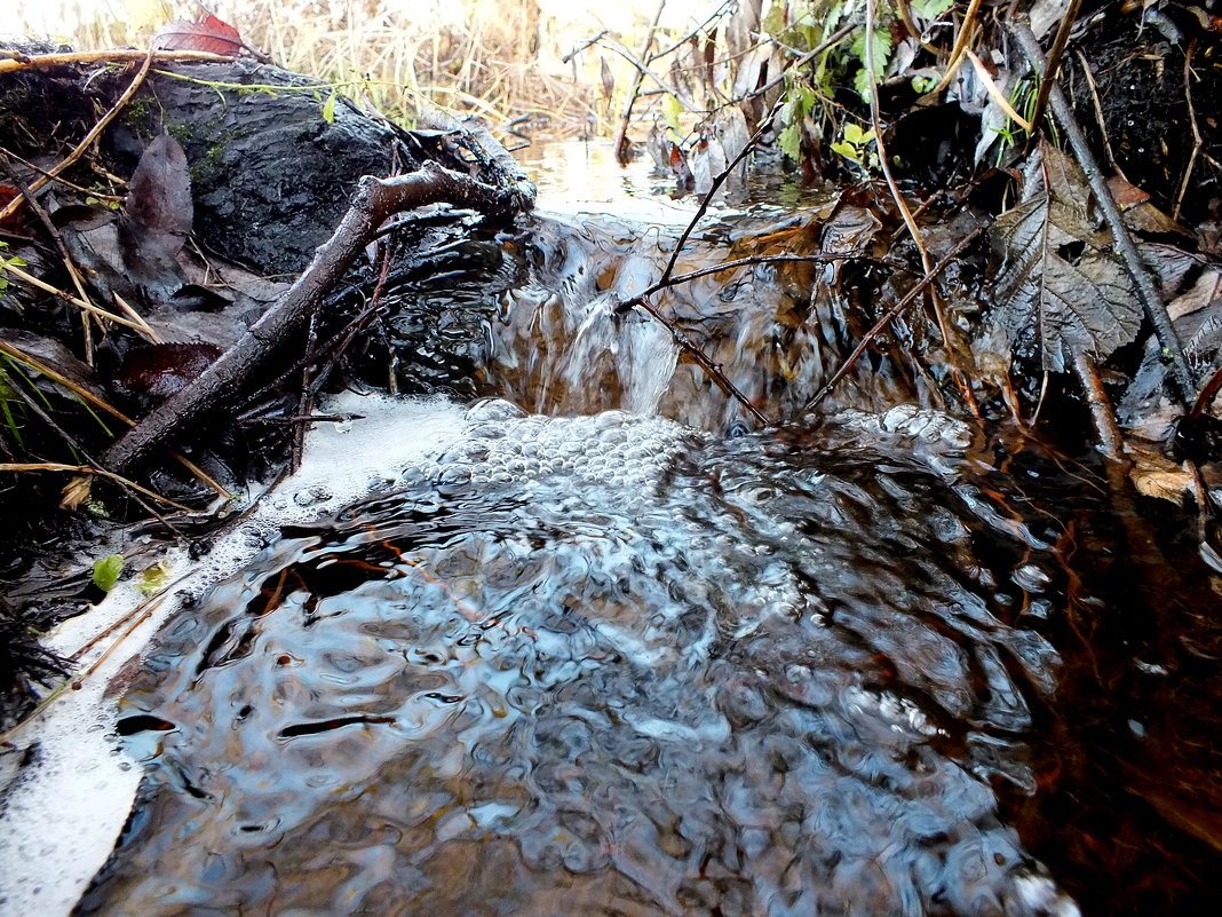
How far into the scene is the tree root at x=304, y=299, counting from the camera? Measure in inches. I'd estimate 19.9 in.
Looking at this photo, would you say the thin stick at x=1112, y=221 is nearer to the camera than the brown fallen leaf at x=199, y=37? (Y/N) Y
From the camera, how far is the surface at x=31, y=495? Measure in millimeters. About 452 mm.
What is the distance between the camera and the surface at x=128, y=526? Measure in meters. Roughly 0.474 m from the viewpoint.
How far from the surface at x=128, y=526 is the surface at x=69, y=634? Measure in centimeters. The distance is about 8.4 cm.
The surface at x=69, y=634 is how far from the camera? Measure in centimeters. I'd estimate 40.6 cm.
